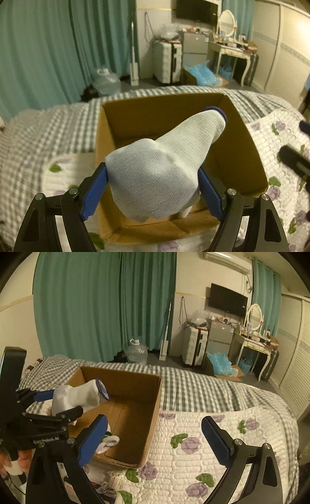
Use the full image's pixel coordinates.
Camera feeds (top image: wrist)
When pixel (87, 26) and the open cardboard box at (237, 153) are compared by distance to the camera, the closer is the open cardboard box at (237, 153).
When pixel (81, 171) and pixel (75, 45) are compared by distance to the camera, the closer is pixel (81, 171).
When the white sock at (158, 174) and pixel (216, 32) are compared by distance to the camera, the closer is the white sock at (158, 174).
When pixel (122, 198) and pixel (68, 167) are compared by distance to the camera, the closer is pixel (122, 198).
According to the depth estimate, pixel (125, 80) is 198.9 cm from the camera.
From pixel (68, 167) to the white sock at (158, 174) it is 21.3 cm.
